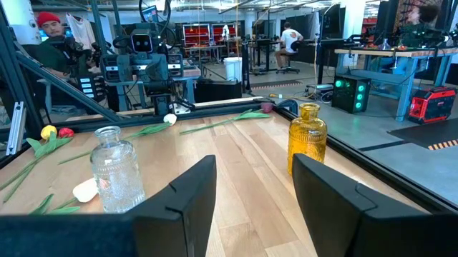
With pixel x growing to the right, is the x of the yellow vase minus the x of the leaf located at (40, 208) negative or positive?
positive

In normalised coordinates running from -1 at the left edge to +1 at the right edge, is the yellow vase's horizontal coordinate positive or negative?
positive

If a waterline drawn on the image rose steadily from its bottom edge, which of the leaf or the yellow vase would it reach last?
the yellow vase

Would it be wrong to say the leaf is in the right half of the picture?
yes

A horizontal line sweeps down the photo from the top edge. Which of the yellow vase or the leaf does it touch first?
the yellow vase

